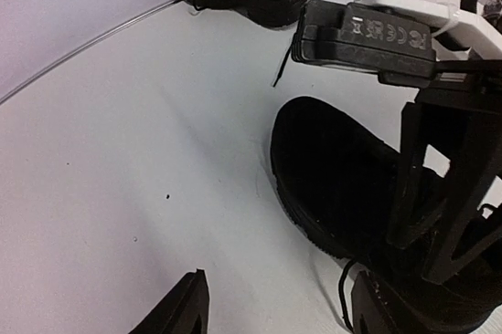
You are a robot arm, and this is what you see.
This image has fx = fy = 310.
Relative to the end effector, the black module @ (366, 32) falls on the right.
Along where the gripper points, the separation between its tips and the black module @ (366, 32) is 0.042 m.
